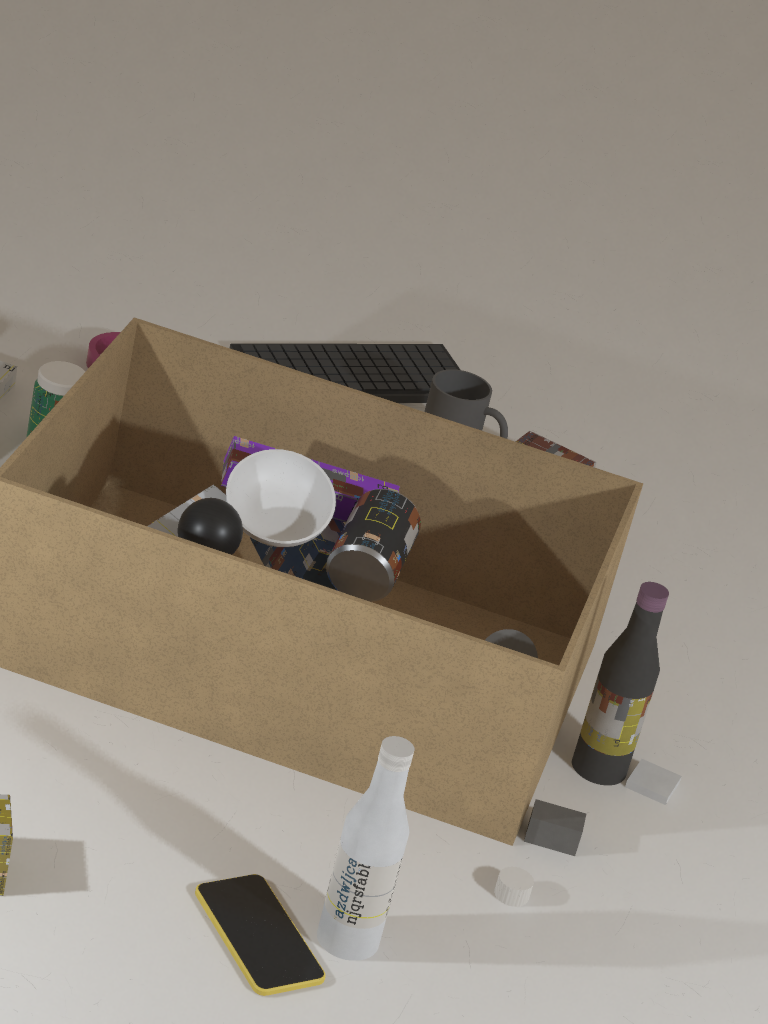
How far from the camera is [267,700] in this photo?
2.616 m

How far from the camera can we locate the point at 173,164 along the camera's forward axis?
3.792m

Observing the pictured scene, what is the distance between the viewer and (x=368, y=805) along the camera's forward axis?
234.9 centimetres

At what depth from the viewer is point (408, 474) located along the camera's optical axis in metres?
2.908

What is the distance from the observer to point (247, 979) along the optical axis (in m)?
2.369

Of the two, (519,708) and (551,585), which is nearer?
(519,708)

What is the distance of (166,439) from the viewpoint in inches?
117.16

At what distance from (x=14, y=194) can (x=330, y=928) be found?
4.997 feet

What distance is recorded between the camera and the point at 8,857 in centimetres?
237.5

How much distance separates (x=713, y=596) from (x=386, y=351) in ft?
1.932

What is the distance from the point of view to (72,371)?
3.035 m

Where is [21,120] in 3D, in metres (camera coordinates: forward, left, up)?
(3.812, 0.532, 0.574)

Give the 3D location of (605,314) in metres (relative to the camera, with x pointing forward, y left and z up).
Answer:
(3.668, -0.313, 0.279)

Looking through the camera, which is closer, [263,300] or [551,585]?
[551,585]

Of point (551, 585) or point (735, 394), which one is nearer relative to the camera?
point (551, 585)

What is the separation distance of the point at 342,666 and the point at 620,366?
109.6cm

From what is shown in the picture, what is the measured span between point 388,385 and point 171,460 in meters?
0.439
